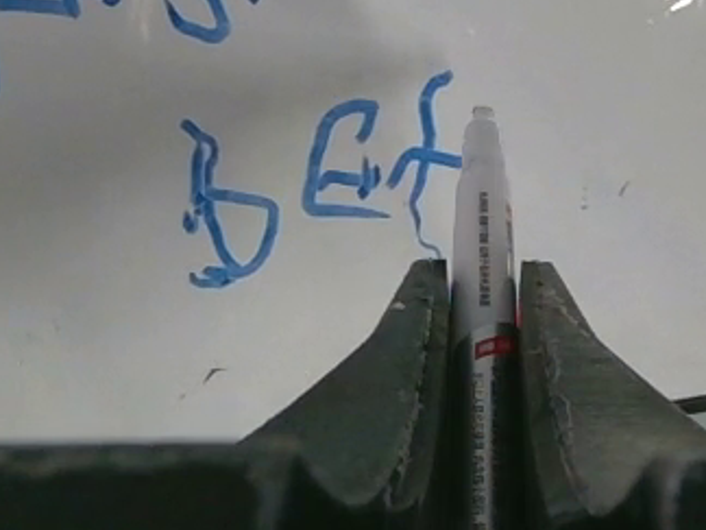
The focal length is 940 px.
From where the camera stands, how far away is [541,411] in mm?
88

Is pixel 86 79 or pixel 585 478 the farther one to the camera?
pixel 86 79

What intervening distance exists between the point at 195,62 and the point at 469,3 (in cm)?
6.9

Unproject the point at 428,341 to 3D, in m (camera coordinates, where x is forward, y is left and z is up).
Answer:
(0.108, -0.009, -0.009)

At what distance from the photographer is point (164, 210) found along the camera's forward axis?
255mm

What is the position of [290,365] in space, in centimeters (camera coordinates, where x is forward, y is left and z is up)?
(27.6, 1.6, -2.8)

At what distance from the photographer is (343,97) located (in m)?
0.238

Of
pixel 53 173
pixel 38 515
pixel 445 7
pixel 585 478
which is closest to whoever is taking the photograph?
pixel 38 515

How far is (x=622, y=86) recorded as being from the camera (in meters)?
0.233

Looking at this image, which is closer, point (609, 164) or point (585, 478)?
point (585, 478)

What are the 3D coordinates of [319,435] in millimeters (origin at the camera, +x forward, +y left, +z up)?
(85, 3, -15)

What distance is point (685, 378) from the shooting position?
0.271m

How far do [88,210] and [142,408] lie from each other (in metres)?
0.063

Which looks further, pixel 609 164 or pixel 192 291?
pixel 192 291

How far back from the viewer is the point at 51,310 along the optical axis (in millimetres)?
271

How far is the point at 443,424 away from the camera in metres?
0.087

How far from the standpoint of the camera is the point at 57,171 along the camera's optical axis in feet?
0.824

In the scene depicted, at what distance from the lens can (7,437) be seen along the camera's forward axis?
29.0 centimetres

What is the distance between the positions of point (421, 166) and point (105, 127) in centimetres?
8.0

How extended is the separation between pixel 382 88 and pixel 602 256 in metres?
0.077

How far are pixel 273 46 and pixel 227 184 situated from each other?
0.129ft

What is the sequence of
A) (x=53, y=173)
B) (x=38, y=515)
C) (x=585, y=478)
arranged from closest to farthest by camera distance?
(x=38, y=515)
(x=585, y=478)
(x=53, y=173)

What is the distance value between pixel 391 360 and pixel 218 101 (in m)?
0.151
